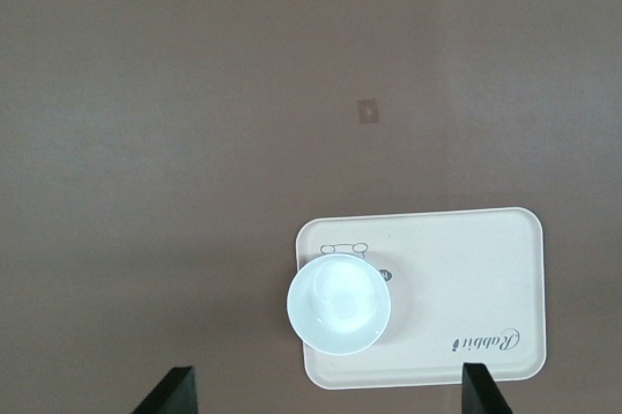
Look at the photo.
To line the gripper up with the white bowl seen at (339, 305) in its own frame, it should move 2 centimetres left and 10 centimetres down.
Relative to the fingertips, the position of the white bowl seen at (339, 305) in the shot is higher.
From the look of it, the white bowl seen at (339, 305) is 55 centimetres from the camera.
